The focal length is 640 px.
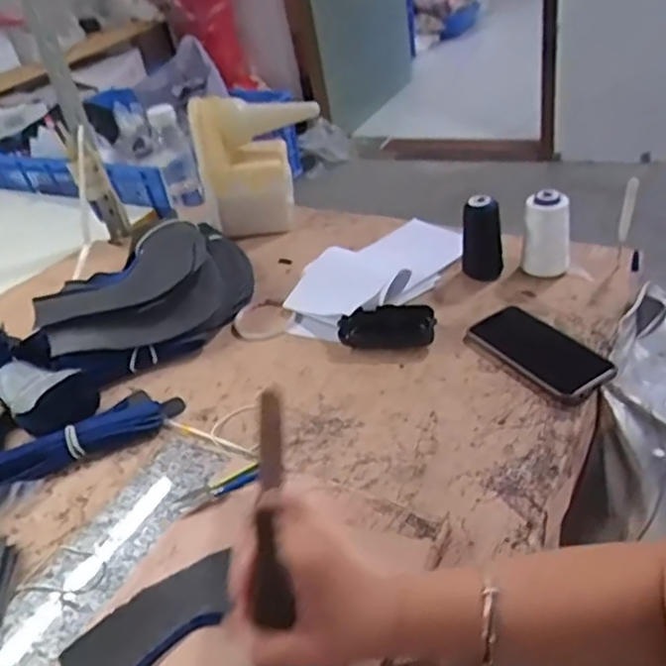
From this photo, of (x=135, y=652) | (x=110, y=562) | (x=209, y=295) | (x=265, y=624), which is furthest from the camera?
(x=209, y=295)

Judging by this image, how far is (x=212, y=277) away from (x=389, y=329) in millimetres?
233

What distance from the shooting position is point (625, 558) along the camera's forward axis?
1.351ft

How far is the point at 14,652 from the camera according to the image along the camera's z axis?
490 mm

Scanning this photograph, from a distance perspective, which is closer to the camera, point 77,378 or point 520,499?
point 520,499

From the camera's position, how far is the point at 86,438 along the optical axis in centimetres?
66.4

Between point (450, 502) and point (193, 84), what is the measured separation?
1158 millimetres

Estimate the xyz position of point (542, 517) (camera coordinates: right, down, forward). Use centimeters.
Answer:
(17.4, 15.4, 53.5)

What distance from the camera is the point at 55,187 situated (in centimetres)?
129.1

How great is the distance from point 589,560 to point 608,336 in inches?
13.83

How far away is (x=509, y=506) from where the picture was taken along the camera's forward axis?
0.55 metres

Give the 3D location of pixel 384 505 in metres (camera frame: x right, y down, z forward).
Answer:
(0.043, 0.146, 0.544)

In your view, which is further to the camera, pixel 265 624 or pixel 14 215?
pixel 14 215

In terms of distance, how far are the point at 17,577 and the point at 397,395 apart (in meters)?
0.39

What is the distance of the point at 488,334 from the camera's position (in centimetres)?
73.1

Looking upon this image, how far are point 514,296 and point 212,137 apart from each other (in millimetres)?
482

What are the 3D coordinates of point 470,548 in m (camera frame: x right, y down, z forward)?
(0.111, 0.174, 0.519)

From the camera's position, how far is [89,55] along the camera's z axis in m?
2.52

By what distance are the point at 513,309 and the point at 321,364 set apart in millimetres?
236

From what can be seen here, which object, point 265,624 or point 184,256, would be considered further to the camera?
point 184,256

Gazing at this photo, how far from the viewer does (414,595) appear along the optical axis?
1.352 ft

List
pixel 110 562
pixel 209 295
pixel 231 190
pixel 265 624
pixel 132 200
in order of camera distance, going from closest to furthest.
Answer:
pixel 265 624 → pixel 110 562 → pixel 209 295 → pixel 231 190 → pixel 132 200

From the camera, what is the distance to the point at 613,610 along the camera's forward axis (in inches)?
15.73
